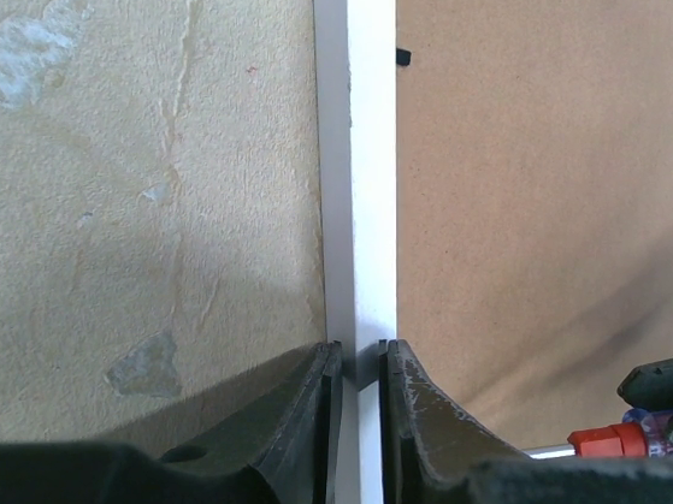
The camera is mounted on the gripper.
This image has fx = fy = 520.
(1) Need depth of point column 533, row 243 from the camera. [centimetres] Roughly is fine. Return JSON.
Solution: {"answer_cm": 20}
(2) 43 cm: is point column 448, row 274 farther than that from the camera? Return JSON.
Solution: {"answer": false}
(3) Which is closer: point column 122, row 15, point column 157, row 439? Return JSON.
Solution: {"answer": "point column 122, row 15"}
(4) How far from the camera would you say point column 269, row 111 is? [centimetres] Roughly is fine. Return JSON.
Solution: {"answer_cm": 13}
(5) At what distance from the camera does point column 102, row 266 appear? [centimetres] Roughly is fine. Return JSON.
Solution: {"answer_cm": 12}
(6) What depth would a depth sensor at the camera report for point column 364, row 436? [centimetres] Roughly is fine. Return JSON.
Solution: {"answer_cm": 15}
(7) how far away is point column 102, row 266 from point column 157, row 439
[centimetres] Roughly is fine. Return JSON.
Solution: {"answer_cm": 5}
